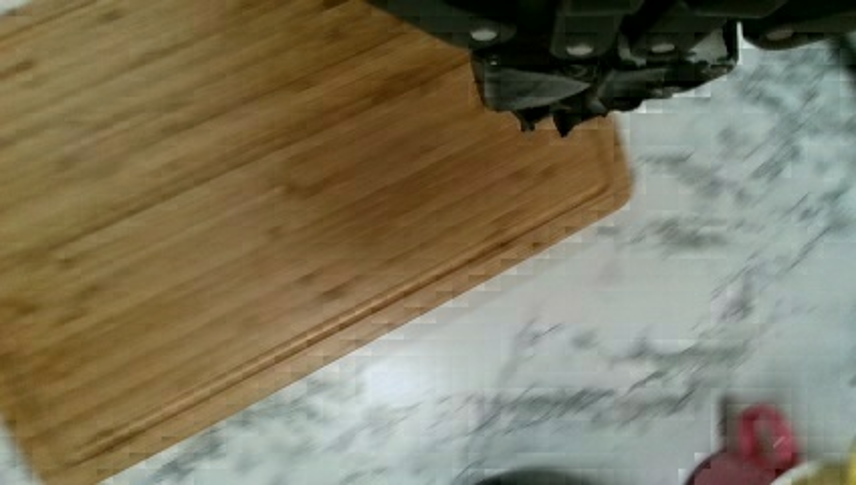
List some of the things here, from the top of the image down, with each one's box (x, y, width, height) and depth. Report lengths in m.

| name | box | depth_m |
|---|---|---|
| wooden cutting board | [0, 0, 630, 485] | 0.391 |
| red mug | [686, 404, 113, 81] | 0.407 |

